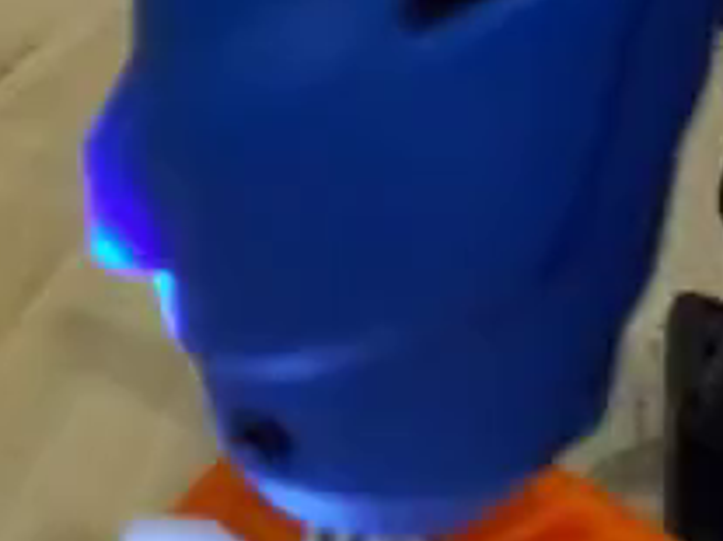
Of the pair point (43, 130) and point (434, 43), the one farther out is point (43, 130).
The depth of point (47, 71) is 26.0 inches.
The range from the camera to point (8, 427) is 16.6 inches.
